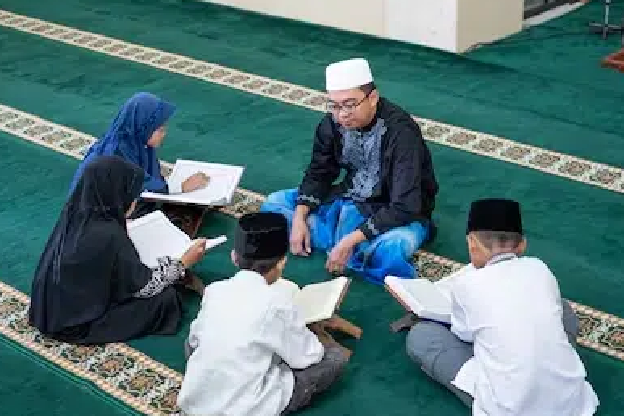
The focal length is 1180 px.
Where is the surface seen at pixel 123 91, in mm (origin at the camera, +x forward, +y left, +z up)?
(6079, 984, 610)

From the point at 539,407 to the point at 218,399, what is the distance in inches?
34.0

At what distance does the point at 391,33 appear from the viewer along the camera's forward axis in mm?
6749

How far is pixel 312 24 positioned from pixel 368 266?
10.7 ft

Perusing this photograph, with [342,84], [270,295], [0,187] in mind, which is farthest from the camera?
[0,187]

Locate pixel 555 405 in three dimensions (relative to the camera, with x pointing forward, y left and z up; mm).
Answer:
(3240, -654, -531)

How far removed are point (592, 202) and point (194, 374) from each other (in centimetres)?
209

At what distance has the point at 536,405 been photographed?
3.22 meters

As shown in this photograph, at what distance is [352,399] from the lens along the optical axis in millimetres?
3450

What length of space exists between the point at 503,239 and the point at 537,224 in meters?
1.28

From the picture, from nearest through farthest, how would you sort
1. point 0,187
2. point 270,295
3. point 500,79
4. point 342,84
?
1. point 270,295
2. point 342,84
3. point 0,187
4. point 500,79

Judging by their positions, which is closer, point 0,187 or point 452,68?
point 0,187

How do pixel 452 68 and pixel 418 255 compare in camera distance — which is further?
pixel 452 68

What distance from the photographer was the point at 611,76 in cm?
613

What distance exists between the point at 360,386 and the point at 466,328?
1.27 feet

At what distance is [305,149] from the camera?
525 centimetres

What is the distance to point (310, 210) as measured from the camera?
432 centimetres

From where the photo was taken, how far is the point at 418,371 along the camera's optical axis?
358 cm

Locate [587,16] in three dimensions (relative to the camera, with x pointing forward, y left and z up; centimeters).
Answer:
(713, -165, 115)

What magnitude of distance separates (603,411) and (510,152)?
1.97m

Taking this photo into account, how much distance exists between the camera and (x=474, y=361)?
333 centimetres

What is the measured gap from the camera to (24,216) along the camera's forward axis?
4.67 metres
